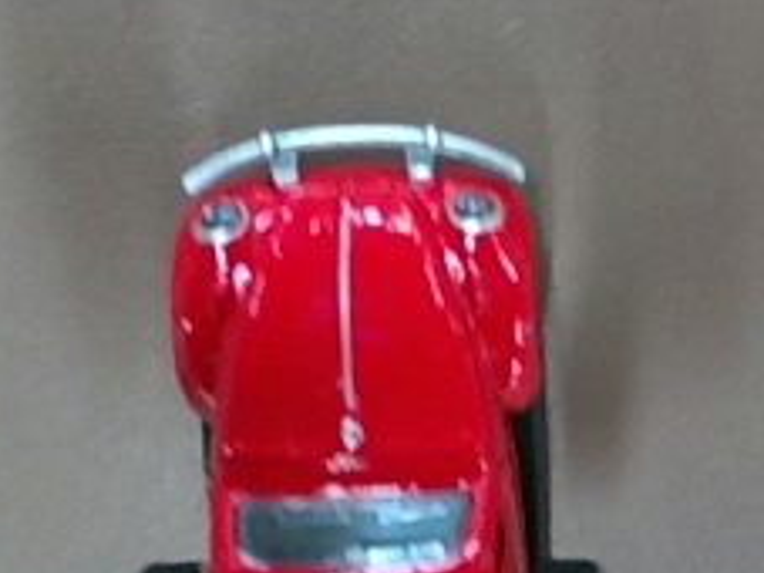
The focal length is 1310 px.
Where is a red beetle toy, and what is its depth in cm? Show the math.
Position in the image: (358, 294)
Edge pixels: (210, 535), (529, 525)
Size in pixels = sqrt((529 - 210)^2 + (535 - 525)^2) = 319 px
True size ≈ 3.7 cm
Depth = focal length * true size / size in pixels = 1310 * 3.7 / 319 = 15.2 cm
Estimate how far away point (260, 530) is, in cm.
14.4
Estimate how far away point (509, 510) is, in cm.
15.1
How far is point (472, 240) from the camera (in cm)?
15.3
